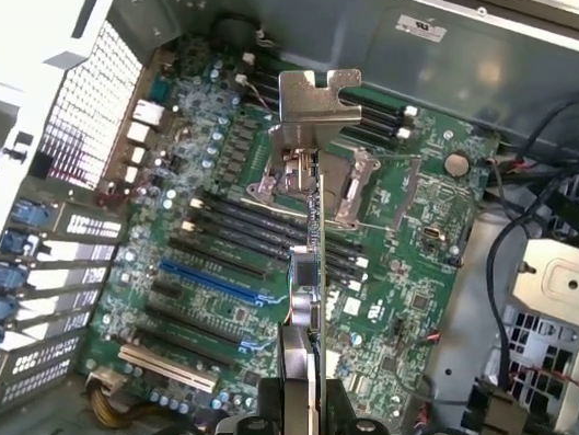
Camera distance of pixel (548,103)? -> 308 mm, roughly.
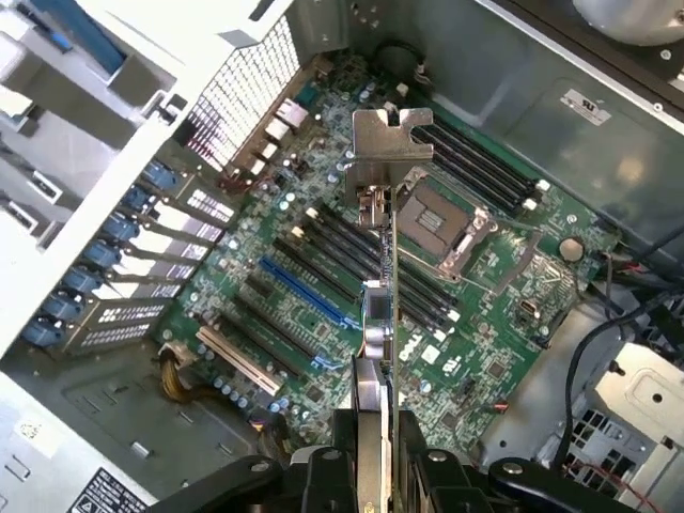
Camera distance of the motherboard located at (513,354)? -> 354 mm, roughly.
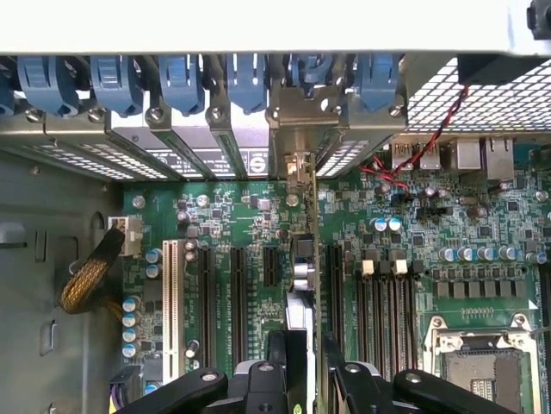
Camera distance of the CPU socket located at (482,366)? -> 217 mm, roughly.
